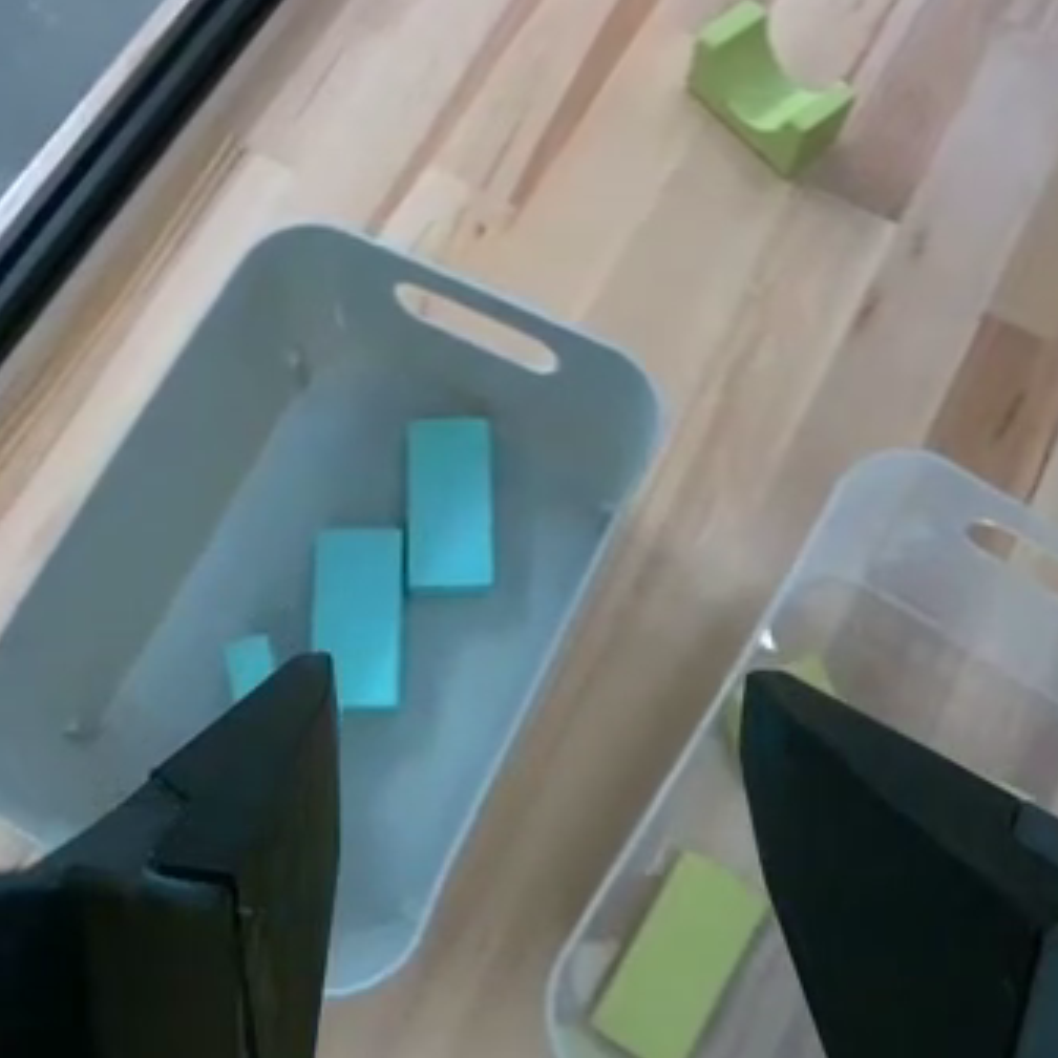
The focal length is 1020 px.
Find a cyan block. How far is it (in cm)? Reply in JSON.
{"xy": [247, 647], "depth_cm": 32.4}
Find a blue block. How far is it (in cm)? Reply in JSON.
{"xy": [448, 439], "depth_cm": 35.9}
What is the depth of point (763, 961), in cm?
32.8
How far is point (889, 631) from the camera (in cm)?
35.8
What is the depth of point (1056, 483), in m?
0.376
